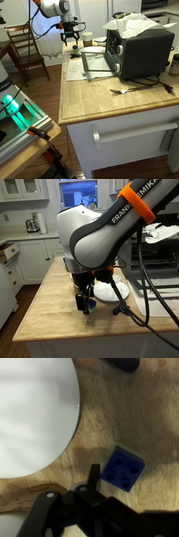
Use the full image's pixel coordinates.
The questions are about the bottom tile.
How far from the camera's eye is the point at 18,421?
208 millimetres

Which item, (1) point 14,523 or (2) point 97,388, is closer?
(1) point 14,523

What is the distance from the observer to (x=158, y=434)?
0.627 feet

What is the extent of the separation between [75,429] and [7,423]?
0.071 m

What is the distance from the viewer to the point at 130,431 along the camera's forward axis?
0.643 ft

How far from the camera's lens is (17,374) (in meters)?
0.195

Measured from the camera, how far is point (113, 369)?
0.183m

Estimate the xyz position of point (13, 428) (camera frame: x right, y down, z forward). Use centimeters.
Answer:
(-8.1, -2.0, 21.1)

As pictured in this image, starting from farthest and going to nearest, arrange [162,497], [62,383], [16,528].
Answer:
[162,497] > [62,383] > [16,528]

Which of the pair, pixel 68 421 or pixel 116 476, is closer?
pixel 116 476

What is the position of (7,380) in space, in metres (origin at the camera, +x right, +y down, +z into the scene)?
(-0.082, -0.068, 0.199)

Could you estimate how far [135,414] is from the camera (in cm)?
19.1

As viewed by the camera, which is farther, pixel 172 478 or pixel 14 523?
pixel 172 478

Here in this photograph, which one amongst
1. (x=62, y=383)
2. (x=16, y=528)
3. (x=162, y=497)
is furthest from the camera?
(x=162, y=497)

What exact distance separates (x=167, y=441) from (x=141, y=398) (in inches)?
2.17

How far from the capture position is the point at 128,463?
16.5 centimetres

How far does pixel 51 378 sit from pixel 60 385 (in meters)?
0.011

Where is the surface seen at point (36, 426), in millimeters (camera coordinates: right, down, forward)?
(-56, -23, 205)

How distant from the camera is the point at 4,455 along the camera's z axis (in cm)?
21.9

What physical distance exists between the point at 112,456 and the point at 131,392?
0.236 ft

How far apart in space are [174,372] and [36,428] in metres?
0.154

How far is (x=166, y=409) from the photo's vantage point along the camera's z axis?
7.20 inches

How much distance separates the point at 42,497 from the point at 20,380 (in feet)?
0.446
